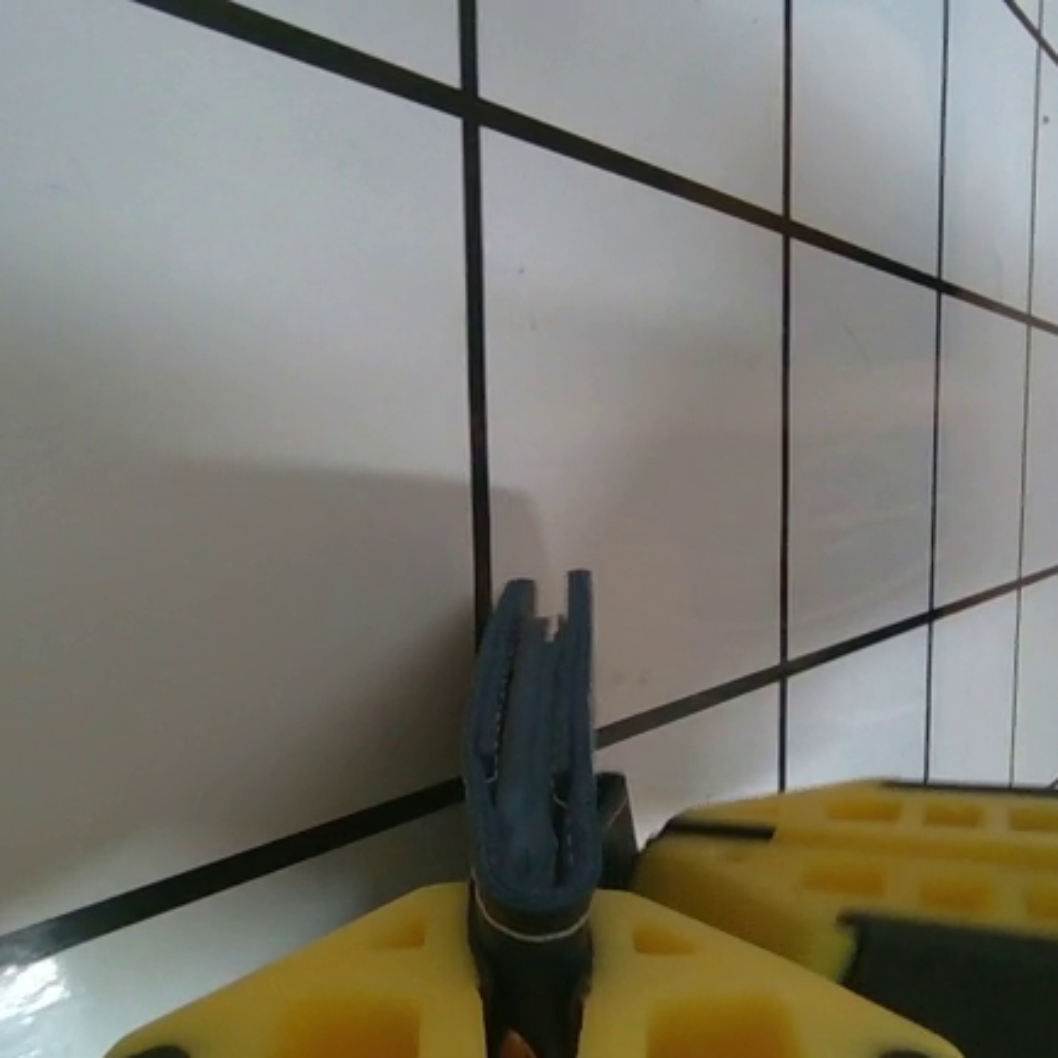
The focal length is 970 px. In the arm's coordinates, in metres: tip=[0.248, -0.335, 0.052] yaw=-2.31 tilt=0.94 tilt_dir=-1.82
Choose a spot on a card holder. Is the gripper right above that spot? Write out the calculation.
Card holder: at (532, 730)
Going straight down, the gripper lands at: (268, 847)
Gap right in the picture ≈ 0.002 m
Gap up in the picture ≈ 0.020 m
Picture right, in the arm's axes = (cos(yaw), sin(yaw)) = (cos(-2.31), sin(-2.31)) = (-0.674, -0.739)
Picture up, in the arm's axes = (-sin(yaw), cos(yaw)) = (0.739, -0.674)
Move = gap right * picture right + gap up * picture up = 0.002 * (-0.674, -0.739) + 0.020 * (0.739, -0.674) = (0.013, -0.015) m
Goal = tip + move = (0.248, -0.335) + (0.013, -0.015) = (0.261, -0.350) m
Length of the move = sqrt(0.013^2 + (-0.015)^2) = 0.01985 m
Lined up (within 0.02 m)? 0.01985 < 0.02, so yes
